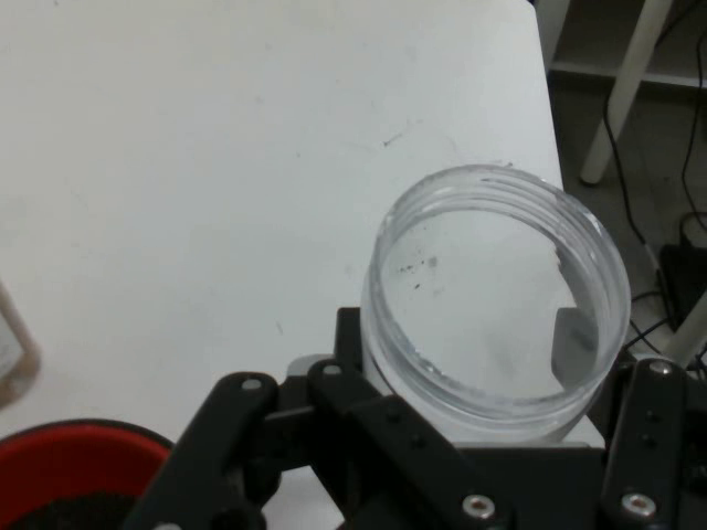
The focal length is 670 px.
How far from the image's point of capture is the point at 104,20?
0.679 m

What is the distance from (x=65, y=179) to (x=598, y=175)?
103.5cm

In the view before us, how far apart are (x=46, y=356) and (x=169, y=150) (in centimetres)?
20.5

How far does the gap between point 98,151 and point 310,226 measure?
0.636 feet

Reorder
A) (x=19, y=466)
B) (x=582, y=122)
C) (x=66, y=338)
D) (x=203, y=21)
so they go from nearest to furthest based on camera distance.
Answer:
(x=19, y=466) → (x=66, y=338) → (x=203, y=21) → (x=582, y=122)

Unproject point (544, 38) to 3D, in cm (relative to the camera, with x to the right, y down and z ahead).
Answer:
(33.1, -39.7, 118.0)

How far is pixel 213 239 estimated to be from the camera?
501mm

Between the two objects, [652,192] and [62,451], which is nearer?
[62,451]

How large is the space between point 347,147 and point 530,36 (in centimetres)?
25.9

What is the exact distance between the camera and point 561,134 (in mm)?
1417

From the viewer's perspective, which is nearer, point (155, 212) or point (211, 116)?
point (155, 212)

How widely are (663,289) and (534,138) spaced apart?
0.697 meters

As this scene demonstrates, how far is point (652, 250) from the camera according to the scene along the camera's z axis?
1.213 metres

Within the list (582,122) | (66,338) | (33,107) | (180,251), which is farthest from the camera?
(582,122)

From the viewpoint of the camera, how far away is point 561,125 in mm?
1435

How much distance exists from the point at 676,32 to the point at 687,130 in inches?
8.92

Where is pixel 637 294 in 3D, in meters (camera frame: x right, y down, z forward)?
(0.490, 0.052, 1.165)

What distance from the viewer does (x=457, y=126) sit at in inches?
23.50

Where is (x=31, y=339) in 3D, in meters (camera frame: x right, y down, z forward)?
(-0.200, 0.047, 0.417)

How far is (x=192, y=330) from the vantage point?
0.448 metres

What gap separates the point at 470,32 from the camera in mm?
693

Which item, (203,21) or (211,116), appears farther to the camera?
(203,21)

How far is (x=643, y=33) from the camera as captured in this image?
3.562 feet
